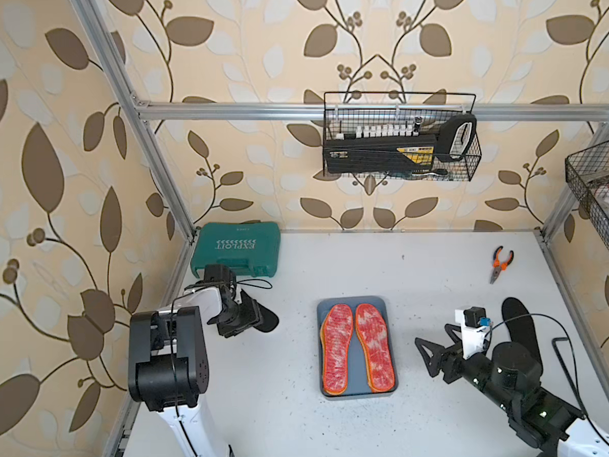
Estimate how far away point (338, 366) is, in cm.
91.4
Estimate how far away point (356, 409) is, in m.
0.874
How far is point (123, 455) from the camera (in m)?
0.813
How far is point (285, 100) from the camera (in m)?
0.932
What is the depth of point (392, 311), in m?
1.038
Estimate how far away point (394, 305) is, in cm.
105.5
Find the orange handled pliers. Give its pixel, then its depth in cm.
(498, 265), 113.1 cm
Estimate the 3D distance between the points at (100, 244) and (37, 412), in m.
0.359
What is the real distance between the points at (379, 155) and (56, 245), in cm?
67.2
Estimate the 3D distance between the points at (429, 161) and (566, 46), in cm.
38.6
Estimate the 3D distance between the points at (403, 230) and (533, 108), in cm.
50.2
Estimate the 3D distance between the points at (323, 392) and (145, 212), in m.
0.688
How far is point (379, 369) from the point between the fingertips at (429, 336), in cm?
18.6
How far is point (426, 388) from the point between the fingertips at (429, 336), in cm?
18.8
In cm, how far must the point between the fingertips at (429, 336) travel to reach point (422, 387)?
19.2
